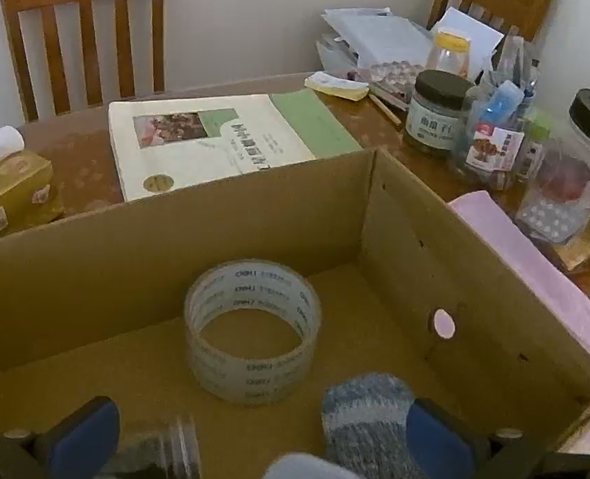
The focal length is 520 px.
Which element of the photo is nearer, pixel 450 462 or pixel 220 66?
pixel 450 462

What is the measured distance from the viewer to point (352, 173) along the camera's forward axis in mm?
342

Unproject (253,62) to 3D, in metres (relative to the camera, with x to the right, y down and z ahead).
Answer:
(-0.109, -0.491, 1.362)

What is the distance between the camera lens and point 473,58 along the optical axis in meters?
1.240

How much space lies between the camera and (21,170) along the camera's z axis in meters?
0.376

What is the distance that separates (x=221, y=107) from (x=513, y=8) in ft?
3.355

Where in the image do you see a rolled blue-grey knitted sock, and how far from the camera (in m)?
[370,441], 0.256 m

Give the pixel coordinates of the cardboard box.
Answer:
(484, 260)

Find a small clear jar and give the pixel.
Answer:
[159,465]

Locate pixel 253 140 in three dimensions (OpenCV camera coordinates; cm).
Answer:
(-4.0, -9.8, 50.0)

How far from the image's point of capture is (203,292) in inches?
12.61

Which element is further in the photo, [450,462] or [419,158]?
[419,158]

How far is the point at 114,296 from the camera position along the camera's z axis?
303mm

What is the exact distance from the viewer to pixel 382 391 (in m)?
0.270

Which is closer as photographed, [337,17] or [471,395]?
[471,395]

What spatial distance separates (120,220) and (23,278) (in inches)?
2.59

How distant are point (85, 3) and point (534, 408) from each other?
1169 mm

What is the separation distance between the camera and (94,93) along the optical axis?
1160 mm

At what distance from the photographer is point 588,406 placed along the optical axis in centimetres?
22.4

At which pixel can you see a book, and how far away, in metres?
(221,139), 0.494 metres

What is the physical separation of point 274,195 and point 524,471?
0.842 ft
